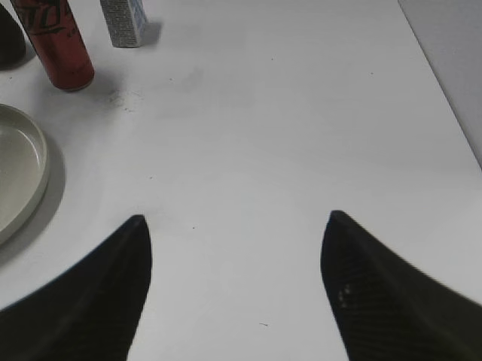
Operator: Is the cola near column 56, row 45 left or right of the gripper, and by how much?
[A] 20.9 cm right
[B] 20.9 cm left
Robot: B
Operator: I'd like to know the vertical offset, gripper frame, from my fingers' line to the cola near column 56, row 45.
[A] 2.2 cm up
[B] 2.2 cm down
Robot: A
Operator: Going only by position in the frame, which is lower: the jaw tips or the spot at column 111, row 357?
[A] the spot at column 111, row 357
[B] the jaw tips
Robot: A
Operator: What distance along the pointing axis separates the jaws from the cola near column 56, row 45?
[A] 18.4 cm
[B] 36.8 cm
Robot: B
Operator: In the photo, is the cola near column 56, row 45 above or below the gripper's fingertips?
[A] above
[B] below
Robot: A
